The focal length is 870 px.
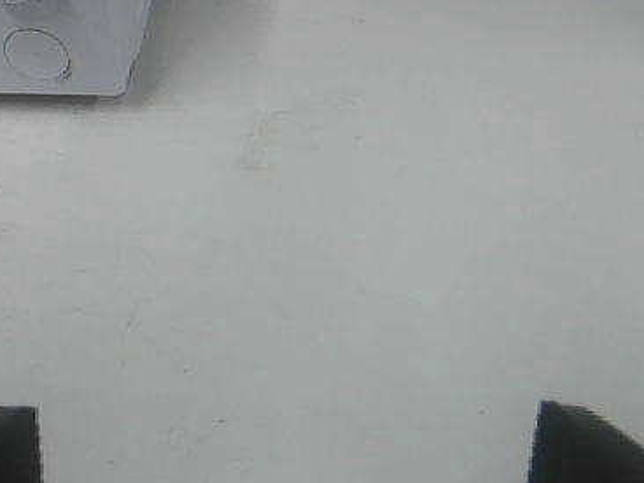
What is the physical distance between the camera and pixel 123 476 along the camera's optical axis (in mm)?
378

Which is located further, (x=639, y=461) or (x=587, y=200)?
(x=587, y=200)

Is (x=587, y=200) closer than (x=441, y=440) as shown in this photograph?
No

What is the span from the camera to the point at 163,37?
1.912 feet

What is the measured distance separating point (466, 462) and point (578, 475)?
29.2 centimetres

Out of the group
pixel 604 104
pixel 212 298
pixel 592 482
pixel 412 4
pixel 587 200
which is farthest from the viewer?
pixel 412 4

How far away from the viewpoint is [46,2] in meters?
0.467

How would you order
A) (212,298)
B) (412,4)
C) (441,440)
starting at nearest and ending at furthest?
(441,440)
(212,298)
(412,4)

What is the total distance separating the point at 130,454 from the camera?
0.384 metres

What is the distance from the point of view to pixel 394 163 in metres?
0.507

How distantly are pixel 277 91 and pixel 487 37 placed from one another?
149mm

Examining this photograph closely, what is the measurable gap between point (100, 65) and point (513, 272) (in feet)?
0.850

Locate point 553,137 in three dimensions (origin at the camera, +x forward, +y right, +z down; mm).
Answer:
(524, 137, -62)

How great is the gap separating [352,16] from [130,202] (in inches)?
8.61

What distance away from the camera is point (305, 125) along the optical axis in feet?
1.733

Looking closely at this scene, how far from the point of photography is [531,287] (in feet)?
1.476

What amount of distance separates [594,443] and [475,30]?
1.704 ft

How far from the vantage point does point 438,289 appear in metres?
0.447

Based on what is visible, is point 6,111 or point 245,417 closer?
point 245,417

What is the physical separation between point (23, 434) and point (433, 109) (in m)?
0.455

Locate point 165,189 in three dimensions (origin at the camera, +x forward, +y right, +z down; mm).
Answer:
(491, -89, -29)

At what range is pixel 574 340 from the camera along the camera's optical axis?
430 mm

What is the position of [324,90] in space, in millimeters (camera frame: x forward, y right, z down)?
(550, 2, -95)
